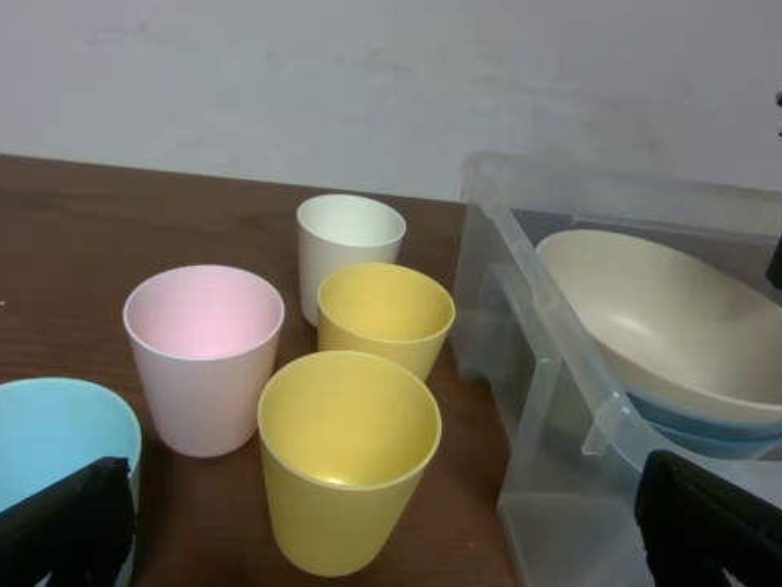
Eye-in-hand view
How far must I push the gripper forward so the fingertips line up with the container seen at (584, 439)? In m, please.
I'd say 0.083m.

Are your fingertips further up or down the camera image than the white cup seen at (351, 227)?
The fingertips are further down in the camera image.

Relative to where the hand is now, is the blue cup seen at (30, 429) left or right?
Left, no doubt.

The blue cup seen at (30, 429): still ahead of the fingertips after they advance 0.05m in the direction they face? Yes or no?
Yes.

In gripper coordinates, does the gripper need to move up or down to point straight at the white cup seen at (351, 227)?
It's down.

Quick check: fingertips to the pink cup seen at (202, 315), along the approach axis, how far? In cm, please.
18.9cm along the approach axis.

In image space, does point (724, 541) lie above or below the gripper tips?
Point (724, 541) appears below the gripper tips in the camera image.

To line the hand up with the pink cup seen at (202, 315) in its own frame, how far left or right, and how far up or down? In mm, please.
It's 96mm left and 68mm down in the gripper's frame.

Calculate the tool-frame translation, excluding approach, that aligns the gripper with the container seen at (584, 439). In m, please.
The gripper should go 0.079m right and 0.063m down.

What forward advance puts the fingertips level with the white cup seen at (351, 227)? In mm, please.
Around 301mm to go.

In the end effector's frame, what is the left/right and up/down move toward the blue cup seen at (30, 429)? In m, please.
To center the blue cup seen at (30, 429) on the tool axis, the gripper moves 0.137m left and 0.068m down.

